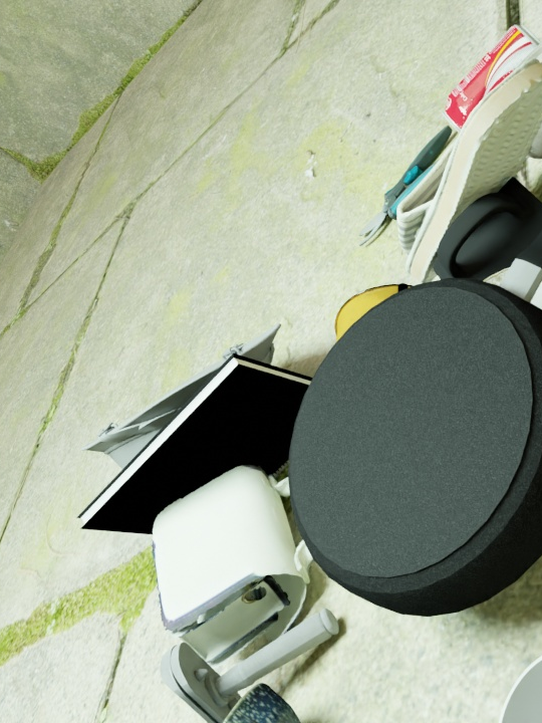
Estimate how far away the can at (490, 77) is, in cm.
84.2
